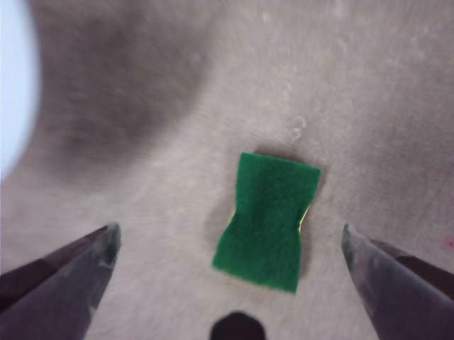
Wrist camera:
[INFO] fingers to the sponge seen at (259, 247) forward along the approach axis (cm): 9.4
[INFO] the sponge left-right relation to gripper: right
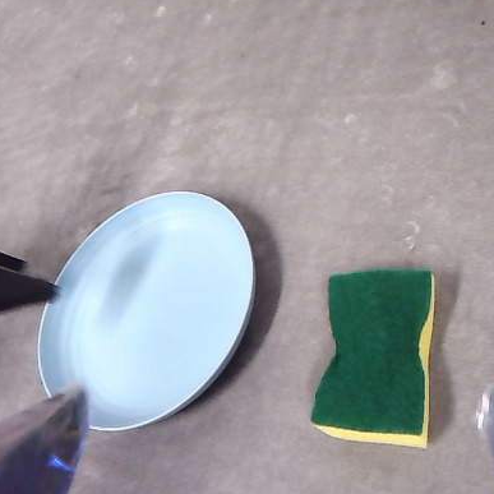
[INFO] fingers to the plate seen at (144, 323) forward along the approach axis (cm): 31.0
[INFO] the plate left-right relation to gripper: left
